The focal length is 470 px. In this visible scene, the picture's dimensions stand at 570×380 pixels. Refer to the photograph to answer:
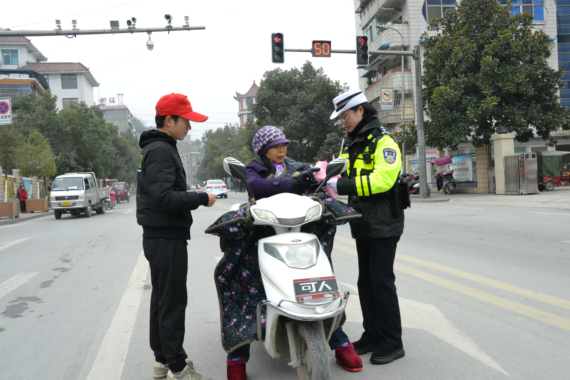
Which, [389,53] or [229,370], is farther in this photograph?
[389,53]

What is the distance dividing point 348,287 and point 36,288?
403 centimetres

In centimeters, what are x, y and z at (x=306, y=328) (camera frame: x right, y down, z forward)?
(12, 78, 263)

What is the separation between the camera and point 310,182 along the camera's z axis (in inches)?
128

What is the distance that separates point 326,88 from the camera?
36000mm

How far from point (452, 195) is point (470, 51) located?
6863 mm

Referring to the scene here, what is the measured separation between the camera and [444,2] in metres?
32.5

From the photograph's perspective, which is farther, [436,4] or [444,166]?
[436,4]

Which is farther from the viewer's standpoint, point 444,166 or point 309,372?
point 444,166

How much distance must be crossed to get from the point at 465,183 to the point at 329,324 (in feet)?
77.3

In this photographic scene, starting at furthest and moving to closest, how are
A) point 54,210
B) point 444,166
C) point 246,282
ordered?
point 444,166 > point 54,210 > point 246,282

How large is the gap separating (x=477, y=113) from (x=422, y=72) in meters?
11.9

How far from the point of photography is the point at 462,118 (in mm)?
21016

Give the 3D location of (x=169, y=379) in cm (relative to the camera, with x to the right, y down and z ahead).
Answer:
(-73, 120, 296)

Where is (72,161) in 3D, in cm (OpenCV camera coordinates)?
(-1715, -230, 3778)

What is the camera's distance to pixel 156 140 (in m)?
2.96

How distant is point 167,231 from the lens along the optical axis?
2949mm

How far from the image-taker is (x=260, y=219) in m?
2.76

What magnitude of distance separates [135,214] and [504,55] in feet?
58.9

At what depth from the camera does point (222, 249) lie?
3.29 metres

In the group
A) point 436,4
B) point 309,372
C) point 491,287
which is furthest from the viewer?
point 436,4

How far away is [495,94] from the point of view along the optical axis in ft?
68.3

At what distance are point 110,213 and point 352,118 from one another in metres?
21.8
